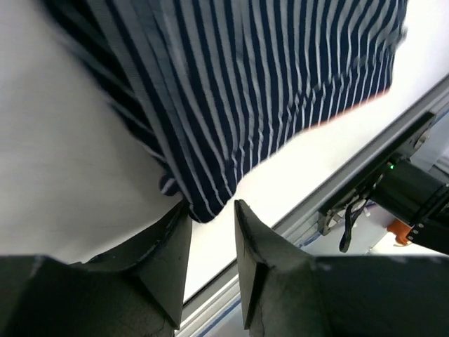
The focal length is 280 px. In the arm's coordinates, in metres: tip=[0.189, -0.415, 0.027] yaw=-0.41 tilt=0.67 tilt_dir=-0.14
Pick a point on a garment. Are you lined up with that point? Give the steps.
Garment: at (212, 81)
Where the gripper would land if lowered vertically: (210, 200)
Gap right in the image ≈ 0.005 m
Gap up in the image ≈ 0.066 m
Image right, in the arm's axes = (cos(yaw), sin(yaw)) = (cos(-0.41), sin(-0.41)) = (0.917, -0.399)
Image up, in the arm's axes = (-sin(yaw), cos(yaw)) = (0.399, 0.917)
Move = gap right · image right + gap up · image up = 0.005 · (0.917, -0.399) + 0.066 · (0.399, 0.917) = (0.031, 0.059) m
Target = tip + move = (0.189, -0.415) + (0.031, 0.059) = (0.220, -0.356) m
Length of the move = √(0.031² + 0.059²) = 0.067 m
Lined up (within 0.02 m)? 0.067 ≥ 0.02, so no
